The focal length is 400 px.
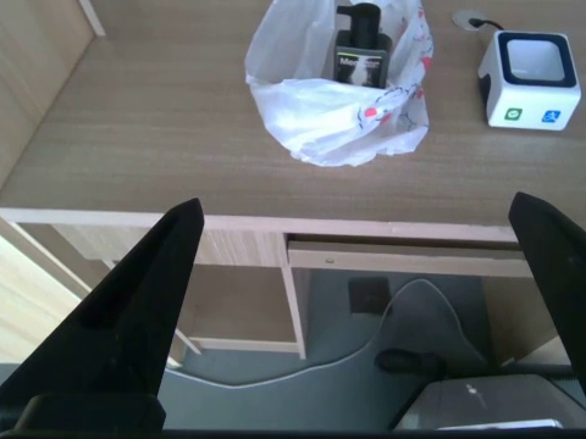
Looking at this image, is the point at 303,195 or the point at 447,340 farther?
the point at 447,340

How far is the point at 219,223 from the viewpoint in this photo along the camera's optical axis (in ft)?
1.480

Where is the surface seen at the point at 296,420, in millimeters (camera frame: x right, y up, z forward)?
(10, -492, 973)

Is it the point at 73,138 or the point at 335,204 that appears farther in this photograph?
the point at 73,138

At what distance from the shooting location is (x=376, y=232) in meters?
0.439

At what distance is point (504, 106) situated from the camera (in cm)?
47.3

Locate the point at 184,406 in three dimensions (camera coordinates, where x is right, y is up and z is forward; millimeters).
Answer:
(-267, -470, 1014)

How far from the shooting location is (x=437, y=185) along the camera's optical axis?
45.4 centimetres

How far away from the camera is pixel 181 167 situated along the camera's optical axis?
1.597 feet

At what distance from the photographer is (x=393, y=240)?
52.5cm

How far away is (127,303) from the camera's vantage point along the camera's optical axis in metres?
0.090

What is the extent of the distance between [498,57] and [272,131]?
29.4cm

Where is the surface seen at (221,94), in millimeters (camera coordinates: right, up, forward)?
(-95, 170, 558)

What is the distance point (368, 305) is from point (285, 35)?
77.2cm

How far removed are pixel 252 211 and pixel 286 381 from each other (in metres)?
0.718

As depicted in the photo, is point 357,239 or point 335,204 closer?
point 335,204

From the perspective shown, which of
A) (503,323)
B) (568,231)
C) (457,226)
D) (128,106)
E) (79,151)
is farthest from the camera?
(503,323)

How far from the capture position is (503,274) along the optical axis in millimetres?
549

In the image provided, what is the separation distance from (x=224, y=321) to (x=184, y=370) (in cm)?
18.5

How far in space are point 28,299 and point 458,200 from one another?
0.668m

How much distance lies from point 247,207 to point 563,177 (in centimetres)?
37.0

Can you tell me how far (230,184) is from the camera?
1.534 feet

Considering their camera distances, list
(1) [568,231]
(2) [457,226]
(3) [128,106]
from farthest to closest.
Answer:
(3) [128,106]
(2) [457,226]
(1) [568,231]
